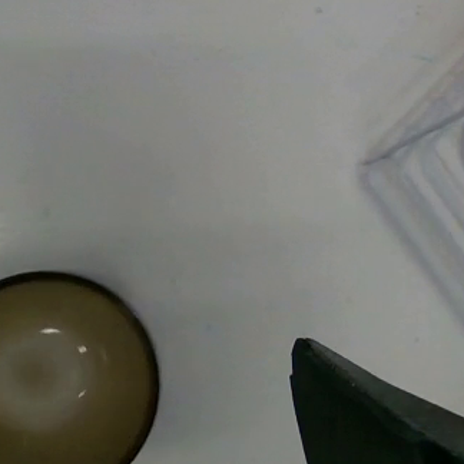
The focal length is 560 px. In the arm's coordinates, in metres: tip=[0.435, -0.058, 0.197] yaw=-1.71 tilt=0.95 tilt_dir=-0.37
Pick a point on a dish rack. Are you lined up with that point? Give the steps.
Dish rack: at (447, 192)
Going straight down, the gripper lands at: (52, 322)
Error right in the image ≈ 0.285 m
Error up in the image ≈ 0.091 m
Image right, in the arm's axes = (cos(yaw), sin(yaw)) = (cos(-1.71), sin(-1.71)) = (-0.139, -0.990)
Image up, in the arm's axes = (-sin(yaw), cos(yaw)) = (0.990, -0.139)
Move = error right · image right + error up · image up = 0.285 · (-0.139, -0.990) + 0.091 · (0.990, -0.139) = (0.050, -0.295) m
Target = tip + move = (0.435, -0.058) + (0.050, -0.295) = (0.485, -0.353) m
Distance to move = √(0.050² + (-0.295)²) = 0.299 m
Lined up (within 0.02 m)? 0.299 ≥ 0.02, so no
